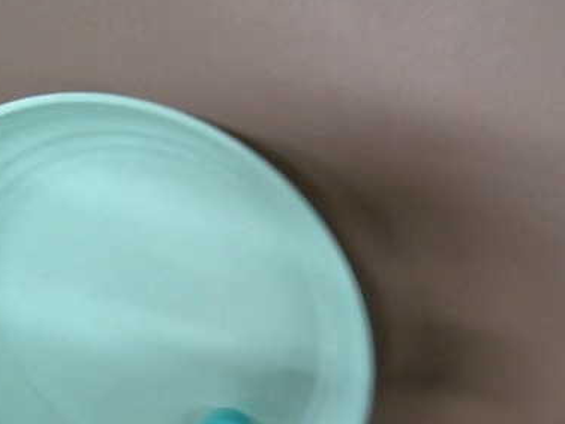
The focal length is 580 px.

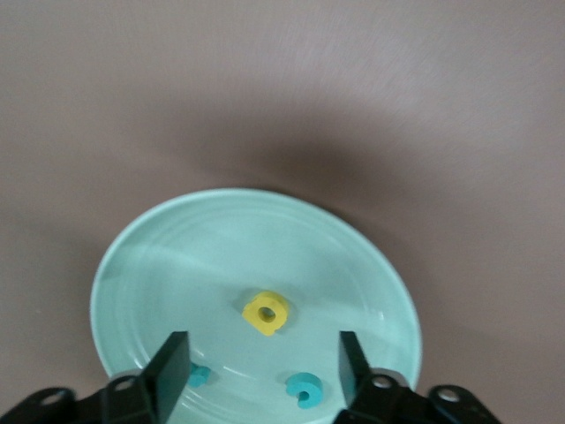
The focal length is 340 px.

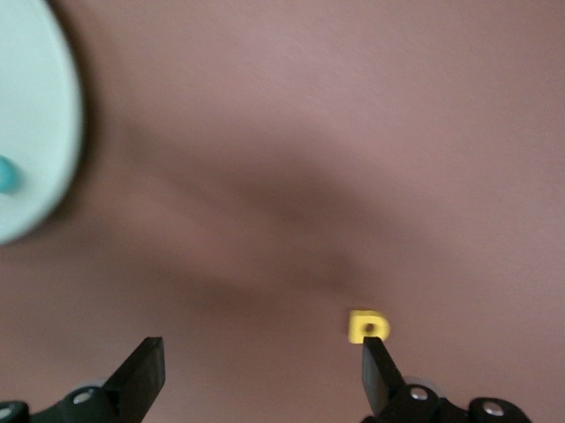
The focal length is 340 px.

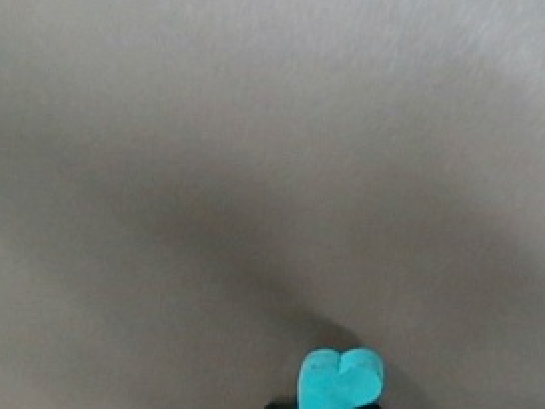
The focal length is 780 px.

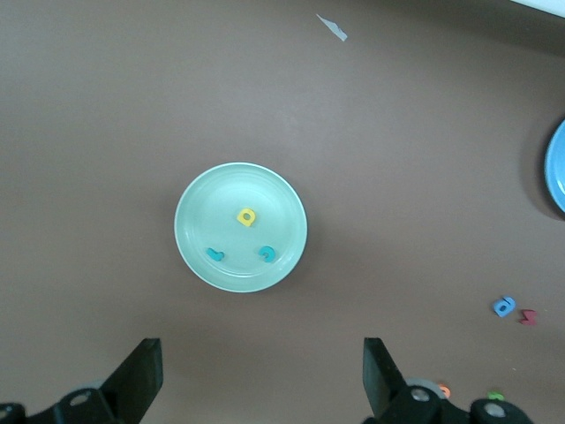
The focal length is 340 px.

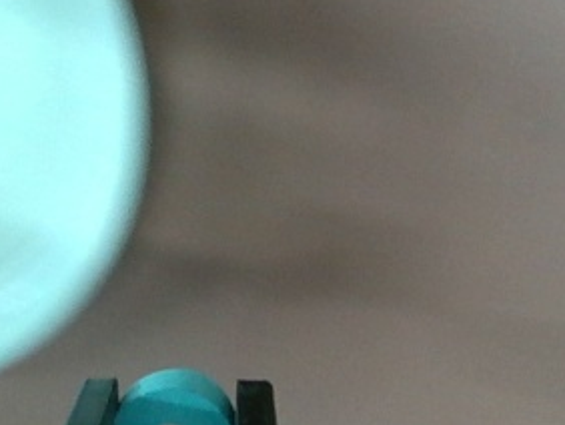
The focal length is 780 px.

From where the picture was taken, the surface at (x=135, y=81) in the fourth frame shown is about 6 in away.
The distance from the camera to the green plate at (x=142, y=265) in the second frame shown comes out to 8 in.
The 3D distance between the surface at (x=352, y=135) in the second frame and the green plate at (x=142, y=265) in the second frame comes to 6 in.
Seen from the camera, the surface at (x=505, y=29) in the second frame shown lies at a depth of 6 in.
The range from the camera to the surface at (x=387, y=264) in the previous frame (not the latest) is 21 in.
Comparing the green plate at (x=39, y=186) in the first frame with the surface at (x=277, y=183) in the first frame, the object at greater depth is the green plate at (x=39, y=186) in the first frame.
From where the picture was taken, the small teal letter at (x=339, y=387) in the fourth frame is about 6 in away.
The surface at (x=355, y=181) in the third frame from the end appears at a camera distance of 6 in.
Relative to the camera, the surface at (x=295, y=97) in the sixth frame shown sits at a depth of 9 in.
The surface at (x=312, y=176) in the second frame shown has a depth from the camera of 7 in.
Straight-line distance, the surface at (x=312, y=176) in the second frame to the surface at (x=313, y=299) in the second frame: 3 in.
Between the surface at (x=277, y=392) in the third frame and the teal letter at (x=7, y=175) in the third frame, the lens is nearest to the teal letter at (x=7, y=175) in the third frame.
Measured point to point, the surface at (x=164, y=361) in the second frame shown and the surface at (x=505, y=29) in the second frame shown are 8 in apart.
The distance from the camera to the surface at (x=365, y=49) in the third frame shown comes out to 8 in.
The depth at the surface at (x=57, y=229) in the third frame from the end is 7 in.
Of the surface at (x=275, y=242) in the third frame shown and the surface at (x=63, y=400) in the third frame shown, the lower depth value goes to the surface at (x=63, y=400) in the third frame shown.
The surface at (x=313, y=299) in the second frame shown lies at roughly 8 in from the camera.
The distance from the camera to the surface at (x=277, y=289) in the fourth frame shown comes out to 6 in.
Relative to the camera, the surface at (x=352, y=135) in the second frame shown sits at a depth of 7 in.
